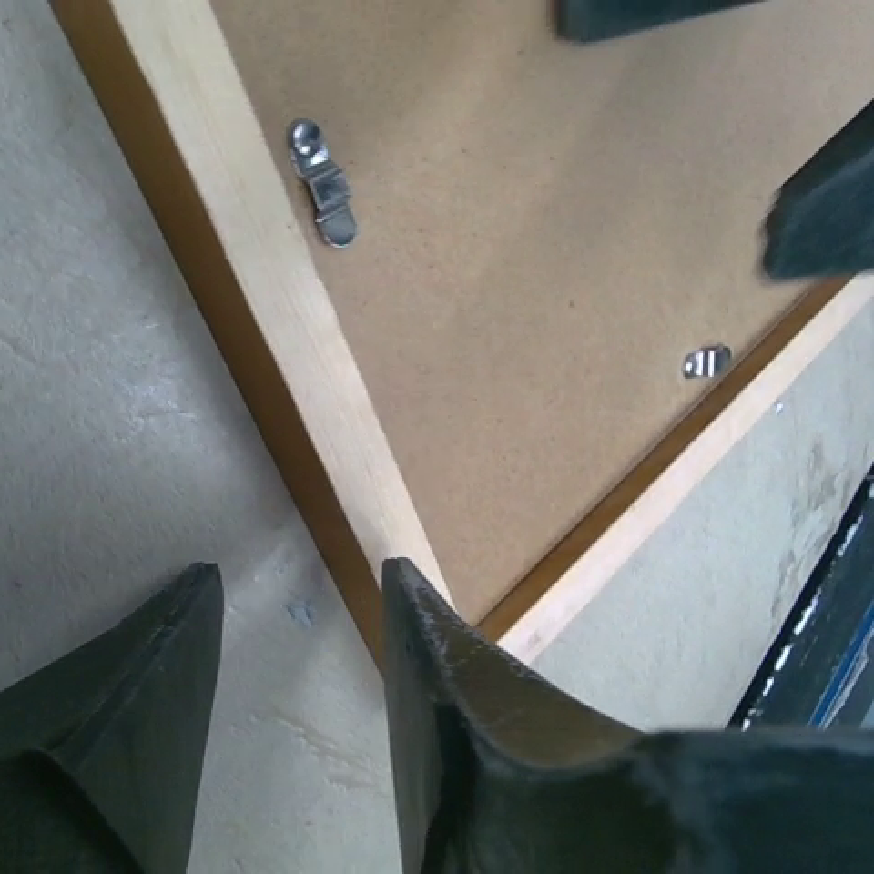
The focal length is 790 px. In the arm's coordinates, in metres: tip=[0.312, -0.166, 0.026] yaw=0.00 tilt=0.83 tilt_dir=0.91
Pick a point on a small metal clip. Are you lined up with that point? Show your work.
Small metal clip: pixel (323, 177)
Going straight down, the gripper lands at: (258, 551)
Error right in the picture ≈ 0.008 m
Error up in the picture ≈ 0.073 m
Picture right, in the arm's axes = (cos(yaw), sin(yaw)) = (cos(0.00), sin(0.00)) = (1.000, 0.000)
Picture up, in the arm's axes = (-sin(yaw), cos(yaw)) = (0.000, 1.000)
Move = error right × picture right + error up × picture up = 0.008 × (1.000, 0.000) + 0.073 × (0.000, 1.000) = (0.008, 0.073) m
Target = tip + move = (0.312, -0.166) + (0.008, 0.073) = (0.320, -0.093) m
Length of the move = √(0.008² + 0.073²) = 0.073 m
Lined up (within 0.02 m)? 0.073 ≥ 0.02, so no
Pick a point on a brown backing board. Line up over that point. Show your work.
Brown backing board: pixel (570, 168)
Going straight down, the gripper lands at: (258, 551)
Error right in the picture ≈ 0.080 m
Error up in the picture ≈ 0.081 m
Picture right, in the arm's axes = (cos(yaw), sin(yaw)) = (cos(0.00), sin(0.00)) = (1.000, 0.000)
Picture up, in the arm's axes = (-sin(yaw), cos(yaw)) = (0.000, 1.000)
Move = error right × picture right + error up × picture up = 0.080 × (1.000, 0.000) + 0.081 × (0.000, 1.000) = (0.080, 0.081) m
Target = tip + move = (0.312, -0.166) + (0.080, 0.081) = (0.392, -0.085) m
Length of the move = √(0.080² + 0.081²) = 0.114 m
Already lined up (within 0.02 m)? 0.114 ≥ 0.02, so no
